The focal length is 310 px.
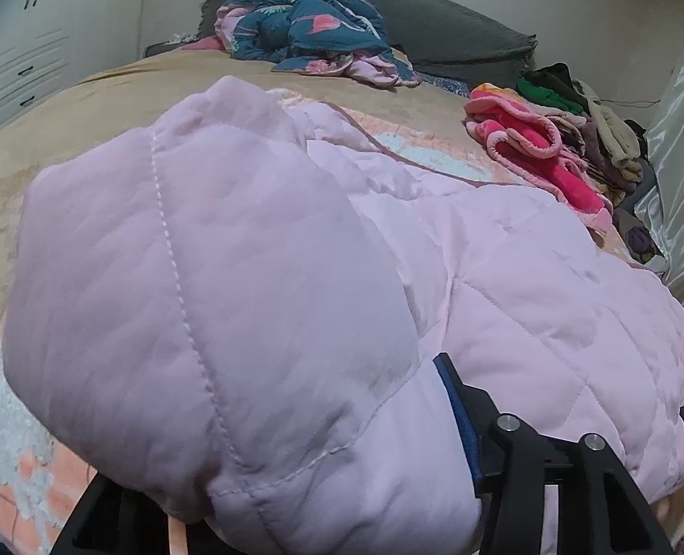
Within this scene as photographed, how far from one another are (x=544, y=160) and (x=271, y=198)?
32.39 inches

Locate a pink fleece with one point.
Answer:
(527, 140)

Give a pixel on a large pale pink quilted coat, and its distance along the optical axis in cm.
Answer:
[538, 271], 13.2 cm

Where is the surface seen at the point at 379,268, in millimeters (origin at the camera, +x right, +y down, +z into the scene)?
(10, -2, 85)

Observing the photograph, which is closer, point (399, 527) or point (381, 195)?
point (399, 527)

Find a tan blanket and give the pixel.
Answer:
(86,121)

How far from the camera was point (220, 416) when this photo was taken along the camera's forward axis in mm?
50

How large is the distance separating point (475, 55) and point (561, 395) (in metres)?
2.11

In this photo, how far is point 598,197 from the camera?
507 millimetres

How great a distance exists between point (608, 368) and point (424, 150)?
521 millimetres

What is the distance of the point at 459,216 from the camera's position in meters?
0.17

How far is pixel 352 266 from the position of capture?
0.08m

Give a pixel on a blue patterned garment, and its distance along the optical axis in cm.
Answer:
[311,25], 84.7 cm

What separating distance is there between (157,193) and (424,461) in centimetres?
8.8

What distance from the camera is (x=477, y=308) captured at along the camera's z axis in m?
0.12

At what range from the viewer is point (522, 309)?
11.8 centimetres

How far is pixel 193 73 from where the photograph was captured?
2.497 feet

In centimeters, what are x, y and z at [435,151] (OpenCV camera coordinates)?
(17.8, -24.6, 54.8)

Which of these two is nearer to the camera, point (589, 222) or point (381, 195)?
point (381, 195)

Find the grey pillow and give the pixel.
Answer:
(453,25)

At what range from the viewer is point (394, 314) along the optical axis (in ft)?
0.27

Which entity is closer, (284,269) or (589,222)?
(284,269)
